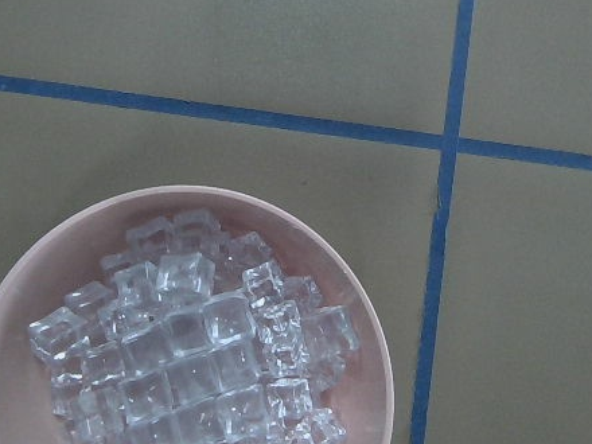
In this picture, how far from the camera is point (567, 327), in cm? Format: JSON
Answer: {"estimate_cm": 40.8}
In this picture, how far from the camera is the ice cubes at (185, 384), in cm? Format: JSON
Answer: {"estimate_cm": 33.2}
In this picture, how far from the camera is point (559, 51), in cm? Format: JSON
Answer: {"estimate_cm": 41.6}
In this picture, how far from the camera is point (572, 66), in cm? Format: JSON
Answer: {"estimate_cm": 41.6}
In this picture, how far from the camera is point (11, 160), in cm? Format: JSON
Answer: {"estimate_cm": 39.0}
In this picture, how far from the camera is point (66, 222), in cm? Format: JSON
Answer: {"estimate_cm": 29.5}
